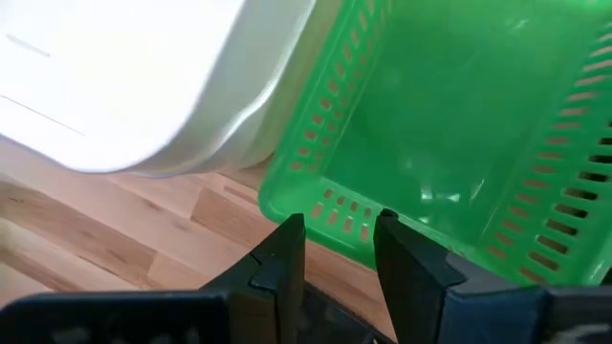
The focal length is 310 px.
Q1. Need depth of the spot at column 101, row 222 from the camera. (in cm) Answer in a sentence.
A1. The spot at column 101, row 222 is at a depth of 33.7 centimeters.

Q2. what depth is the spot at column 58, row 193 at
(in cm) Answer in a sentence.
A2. From the lens, the spot at column 58, row 193 is about 34.5 centimeters away.

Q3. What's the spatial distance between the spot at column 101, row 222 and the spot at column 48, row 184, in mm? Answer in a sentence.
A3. The real-world distance between the spot at column 101, row 222 and the spot at column 48, row 184 is approximately 79 millimeters.

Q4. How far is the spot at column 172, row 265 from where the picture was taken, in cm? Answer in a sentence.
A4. From where the picture was taken, the spot at column 172, row 265 is about 32.6 centimeters away.

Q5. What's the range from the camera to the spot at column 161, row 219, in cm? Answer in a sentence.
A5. Looking through the camera, the spot at column 161, row 219 is about 33.1 centimeters away.

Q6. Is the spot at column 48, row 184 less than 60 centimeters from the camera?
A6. yes

